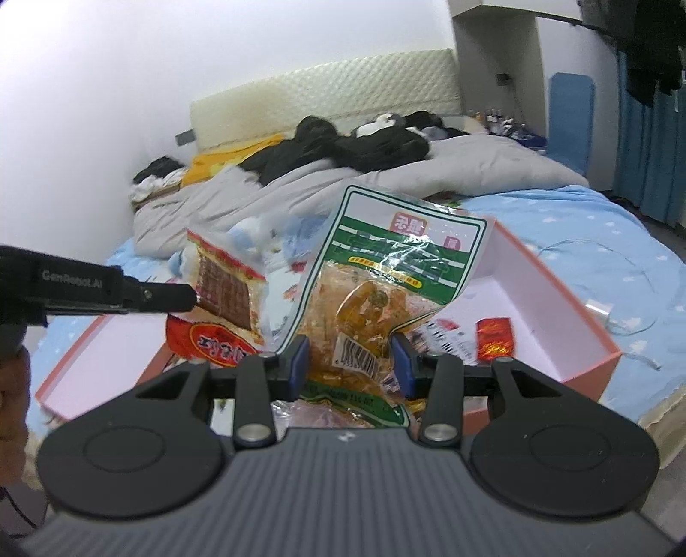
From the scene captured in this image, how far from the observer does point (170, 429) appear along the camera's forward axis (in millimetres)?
51

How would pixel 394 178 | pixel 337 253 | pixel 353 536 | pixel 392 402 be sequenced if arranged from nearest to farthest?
pixel 353 536 → pixel 392 402 → pixel 337 253 → pixel 394 178

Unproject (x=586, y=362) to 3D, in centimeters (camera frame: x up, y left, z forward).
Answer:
(-10.4, -25.4, 25.8)

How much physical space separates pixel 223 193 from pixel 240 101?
3.614 ft

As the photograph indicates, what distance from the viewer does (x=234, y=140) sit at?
1.914m

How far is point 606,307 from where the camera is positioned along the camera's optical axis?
35.3cm

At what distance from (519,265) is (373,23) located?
1978mm

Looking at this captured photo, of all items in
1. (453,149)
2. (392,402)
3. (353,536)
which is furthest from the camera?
(453,149)

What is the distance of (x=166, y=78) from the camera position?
1.718 meters

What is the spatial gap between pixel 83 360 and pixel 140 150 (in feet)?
6.377

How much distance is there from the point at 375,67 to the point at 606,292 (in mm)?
1855

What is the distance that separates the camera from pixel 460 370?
0.085m

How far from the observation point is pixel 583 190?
0.730 metres

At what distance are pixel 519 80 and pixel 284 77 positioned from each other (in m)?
1.529

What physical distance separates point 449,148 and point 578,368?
0.909 m

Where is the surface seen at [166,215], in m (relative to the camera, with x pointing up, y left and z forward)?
(0.191, 0.700, 1.070)

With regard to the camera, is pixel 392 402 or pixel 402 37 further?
pixel 402 37

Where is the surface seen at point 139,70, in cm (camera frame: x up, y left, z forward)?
(144.5, 154.7, 164.6)

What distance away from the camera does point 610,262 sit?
0.478 meters

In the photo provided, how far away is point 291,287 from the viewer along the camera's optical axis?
0.630 meters

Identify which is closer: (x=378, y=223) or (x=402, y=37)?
(x=378, y=223)

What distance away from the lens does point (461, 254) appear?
0.158 metres

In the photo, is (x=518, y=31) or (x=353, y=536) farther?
(x=518, y=31)
